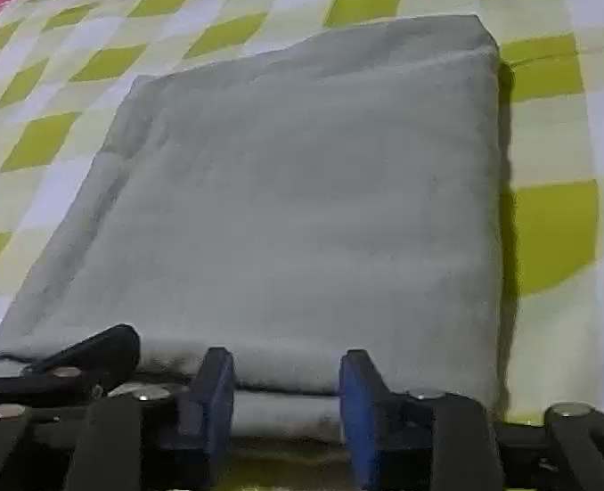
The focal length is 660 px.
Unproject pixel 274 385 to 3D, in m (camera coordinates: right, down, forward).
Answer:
(-0.009, 0.047, 0.222)

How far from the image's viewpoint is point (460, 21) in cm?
32.7

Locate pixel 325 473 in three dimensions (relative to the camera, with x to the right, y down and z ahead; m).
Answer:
(0.008, 0.079, 0.222)

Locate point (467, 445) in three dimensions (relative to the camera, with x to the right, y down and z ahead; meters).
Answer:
(0.022, 0.027, 0.084)

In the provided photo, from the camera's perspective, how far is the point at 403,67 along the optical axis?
315mm

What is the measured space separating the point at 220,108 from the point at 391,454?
271 mm

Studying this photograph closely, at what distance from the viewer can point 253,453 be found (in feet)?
0.748

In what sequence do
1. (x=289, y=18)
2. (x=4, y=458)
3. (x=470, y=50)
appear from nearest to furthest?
(x=4, y=458)
(x=470, y=50)
(x=289, y=18)

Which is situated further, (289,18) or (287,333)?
(289,18)

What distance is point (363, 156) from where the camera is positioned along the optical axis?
0.934 ft

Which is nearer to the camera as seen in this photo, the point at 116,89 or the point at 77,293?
the point at 77,293

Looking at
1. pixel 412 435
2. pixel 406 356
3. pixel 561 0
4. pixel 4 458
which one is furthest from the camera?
pixel 561 0

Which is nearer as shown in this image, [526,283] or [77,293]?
[526,283]

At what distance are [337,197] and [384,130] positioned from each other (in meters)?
0.041

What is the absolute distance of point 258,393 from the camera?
8.85 inches

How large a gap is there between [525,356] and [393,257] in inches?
2.42

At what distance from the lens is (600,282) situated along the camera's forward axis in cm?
21.7

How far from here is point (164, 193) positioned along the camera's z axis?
0.312 m

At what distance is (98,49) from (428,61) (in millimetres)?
368

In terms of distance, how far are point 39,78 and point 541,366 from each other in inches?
20.67

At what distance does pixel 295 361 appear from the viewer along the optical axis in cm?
22.0

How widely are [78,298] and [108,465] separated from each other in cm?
21.3

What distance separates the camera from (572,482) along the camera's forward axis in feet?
0.241
